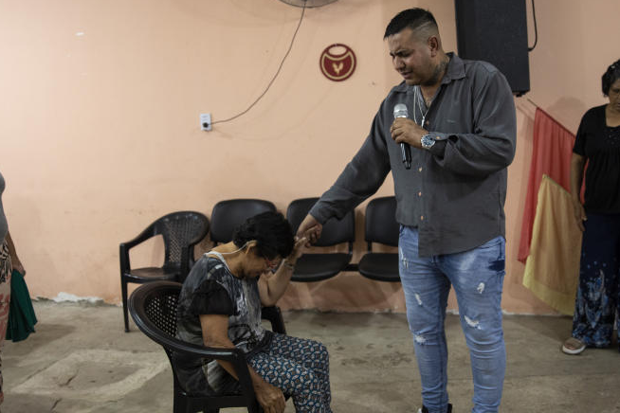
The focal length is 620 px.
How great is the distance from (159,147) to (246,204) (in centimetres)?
82

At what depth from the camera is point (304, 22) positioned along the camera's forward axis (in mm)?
4201

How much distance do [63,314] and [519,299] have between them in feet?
10.6

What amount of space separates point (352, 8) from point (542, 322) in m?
2.36

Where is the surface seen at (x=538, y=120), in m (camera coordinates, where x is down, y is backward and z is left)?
(-0.53, -3.82, -1.41)

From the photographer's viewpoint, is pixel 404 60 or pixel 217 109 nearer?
pixel 404 60

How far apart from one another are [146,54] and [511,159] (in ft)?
10.5

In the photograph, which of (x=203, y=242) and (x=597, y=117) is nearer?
(x=597, y=117)

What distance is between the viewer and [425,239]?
86.7 inches

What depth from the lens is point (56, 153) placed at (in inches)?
189

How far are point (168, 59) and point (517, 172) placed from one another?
2.52 m

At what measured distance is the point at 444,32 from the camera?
393cm

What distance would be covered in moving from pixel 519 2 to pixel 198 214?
8.13ft

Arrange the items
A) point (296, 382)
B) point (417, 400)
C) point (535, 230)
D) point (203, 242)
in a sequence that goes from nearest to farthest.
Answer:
point (296, 382) < point (417, 400) < point (535, 230) < point (203, 242)

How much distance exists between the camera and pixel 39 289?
4.97 m

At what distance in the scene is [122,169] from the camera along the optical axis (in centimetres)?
467

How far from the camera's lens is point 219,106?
442 cm

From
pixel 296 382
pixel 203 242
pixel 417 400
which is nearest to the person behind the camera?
pixel 296 382

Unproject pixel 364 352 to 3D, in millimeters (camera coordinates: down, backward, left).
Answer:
(835, -3519, -312)

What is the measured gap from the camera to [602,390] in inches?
112

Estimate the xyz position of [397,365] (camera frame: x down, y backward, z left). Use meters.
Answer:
(0.85, -3.32, -0.47)

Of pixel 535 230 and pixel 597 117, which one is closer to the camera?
pixel 597 117

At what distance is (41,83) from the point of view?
476 centimetres
